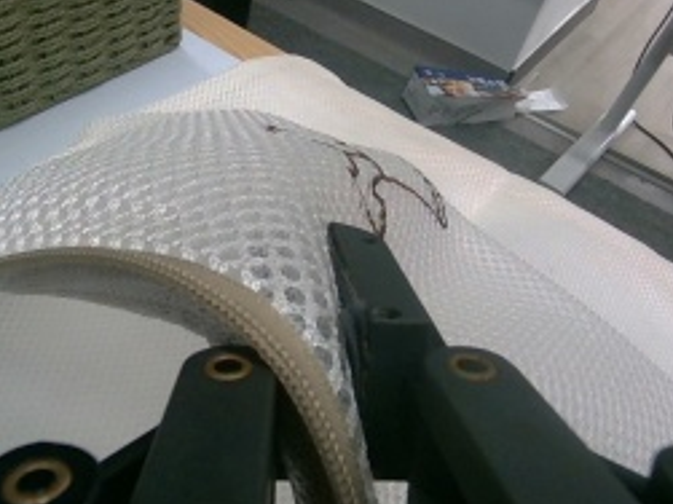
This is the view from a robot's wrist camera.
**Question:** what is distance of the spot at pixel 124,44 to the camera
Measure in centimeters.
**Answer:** 36.4 cm

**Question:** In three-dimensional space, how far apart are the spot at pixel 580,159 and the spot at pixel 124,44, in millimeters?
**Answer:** 1320 mm

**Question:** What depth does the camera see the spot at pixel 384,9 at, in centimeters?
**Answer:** 166.3 cm

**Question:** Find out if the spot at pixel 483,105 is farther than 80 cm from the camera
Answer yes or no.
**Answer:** yes

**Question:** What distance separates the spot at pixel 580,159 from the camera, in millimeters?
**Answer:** 1470 mm

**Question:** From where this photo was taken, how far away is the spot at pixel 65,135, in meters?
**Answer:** 0.335 m

